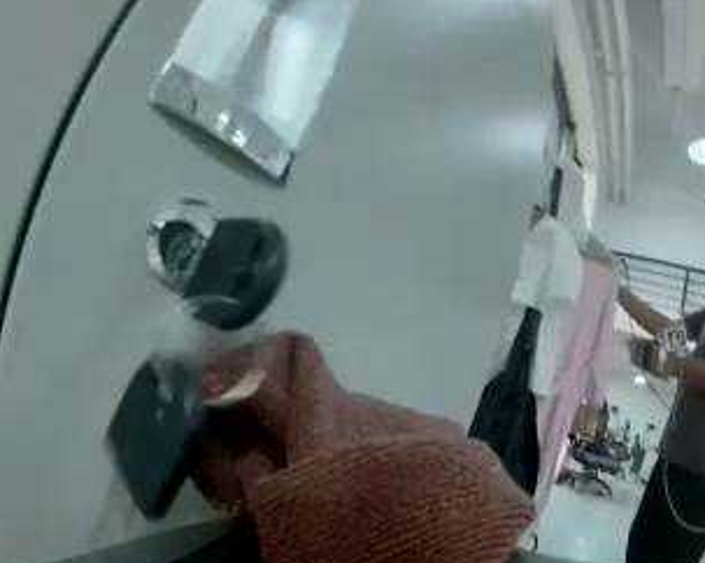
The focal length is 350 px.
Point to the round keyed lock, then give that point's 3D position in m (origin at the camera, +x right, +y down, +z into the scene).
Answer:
(215, 250), at (-0.028, -0.007, 0.070)

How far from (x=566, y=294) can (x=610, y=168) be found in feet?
20.093

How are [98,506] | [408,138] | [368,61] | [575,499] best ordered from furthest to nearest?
[575,499] → [408,138] → [368,61] → [98,506]

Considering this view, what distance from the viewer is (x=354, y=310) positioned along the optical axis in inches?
5.10

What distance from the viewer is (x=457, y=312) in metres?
0.201

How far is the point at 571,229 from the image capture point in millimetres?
1029

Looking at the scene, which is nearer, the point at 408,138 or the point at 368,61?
the point at 368,61

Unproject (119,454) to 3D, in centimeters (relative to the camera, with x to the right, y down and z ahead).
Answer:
(-5.2, 3.8, 6.1)

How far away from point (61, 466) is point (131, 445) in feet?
0.065

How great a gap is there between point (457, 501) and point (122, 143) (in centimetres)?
10.3

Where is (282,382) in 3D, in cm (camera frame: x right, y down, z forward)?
(-1.9, 2.8, 9.4)

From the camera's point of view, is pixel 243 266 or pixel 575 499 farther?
pixel 575 499

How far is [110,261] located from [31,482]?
5.5cm

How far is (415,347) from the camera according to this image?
0.170 meters

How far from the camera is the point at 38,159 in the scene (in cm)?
5.1

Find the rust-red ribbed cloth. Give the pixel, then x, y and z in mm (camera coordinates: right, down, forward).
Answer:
(366,522), at (4, 51, 64)

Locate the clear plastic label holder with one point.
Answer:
[266,29]

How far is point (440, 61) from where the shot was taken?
153 mm

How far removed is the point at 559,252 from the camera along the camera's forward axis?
88.2cm

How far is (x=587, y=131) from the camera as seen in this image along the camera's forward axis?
474.8 cm
